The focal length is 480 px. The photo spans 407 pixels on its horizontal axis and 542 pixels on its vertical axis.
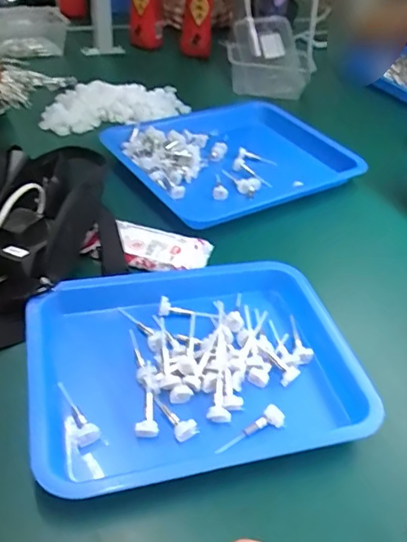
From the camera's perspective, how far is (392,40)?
1.551 meters

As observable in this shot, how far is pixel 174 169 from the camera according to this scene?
27.74 inches

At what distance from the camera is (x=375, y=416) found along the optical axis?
38.7cm

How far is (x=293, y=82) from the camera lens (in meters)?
1.110

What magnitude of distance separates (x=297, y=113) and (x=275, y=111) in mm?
168

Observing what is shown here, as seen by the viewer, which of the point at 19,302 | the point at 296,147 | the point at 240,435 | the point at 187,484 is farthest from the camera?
the point at 296,147

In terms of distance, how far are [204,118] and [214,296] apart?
44.0 centimetres

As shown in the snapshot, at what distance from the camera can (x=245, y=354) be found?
0.443 m

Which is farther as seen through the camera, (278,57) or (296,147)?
(278,57)

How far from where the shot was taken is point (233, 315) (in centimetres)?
47.5

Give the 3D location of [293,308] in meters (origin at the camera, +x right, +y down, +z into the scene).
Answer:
(0.095, 0.040, 0.510)

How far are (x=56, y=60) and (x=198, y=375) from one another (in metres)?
0.884

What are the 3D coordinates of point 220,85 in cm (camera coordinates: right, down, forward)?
(3.8, -39.9, 109.2)

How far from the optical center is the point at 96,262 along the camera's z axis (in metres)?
0.559

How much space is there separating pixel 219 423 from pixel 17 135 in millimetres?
589

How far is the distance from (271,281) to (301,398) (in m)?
0.141

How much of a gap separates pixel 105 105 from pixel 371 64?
1.100 meters

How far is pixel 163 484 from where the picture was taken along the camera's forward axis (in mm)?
335

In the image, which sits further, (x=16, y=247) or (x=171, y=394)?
(x=16, y=247)

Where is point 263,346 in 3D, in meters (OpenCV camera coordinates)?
(0.057, 0.073, 0.455)

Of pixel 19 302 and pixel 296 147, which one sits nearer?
pixel 19 302

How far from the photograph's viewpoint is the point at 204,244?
0.586m

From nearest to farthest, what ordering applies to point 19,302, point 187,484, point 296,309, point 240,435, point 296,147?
1. point 187,484
2. point 240,435
3. point 19,302
4. point 296,309
5. point 296,147
